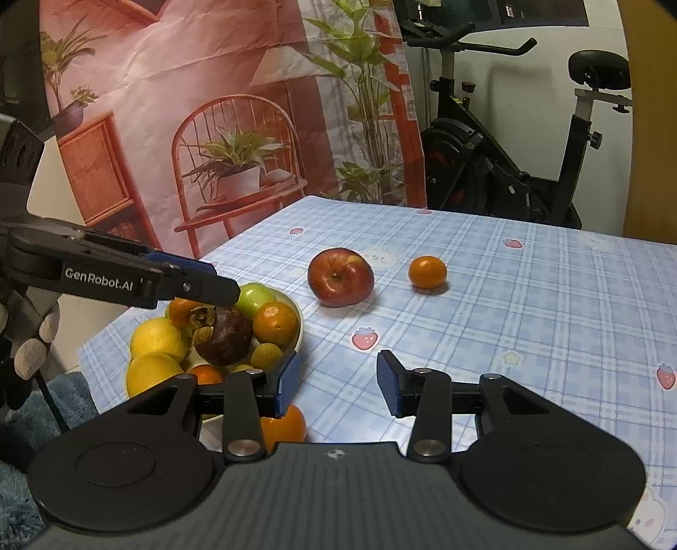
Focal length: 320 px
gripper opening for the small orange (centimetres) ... 4.1
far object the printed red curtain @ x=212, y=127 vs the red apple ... printed red curtain
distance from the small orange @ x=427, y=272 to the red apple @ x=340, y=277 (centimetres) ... 9.0
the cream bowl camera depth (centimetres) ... 27.1
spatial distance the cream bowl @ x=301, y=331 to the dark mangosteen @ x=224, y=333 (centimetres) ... 6.6
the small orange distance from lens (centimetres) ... 31.5
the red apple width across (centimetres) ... 6.7
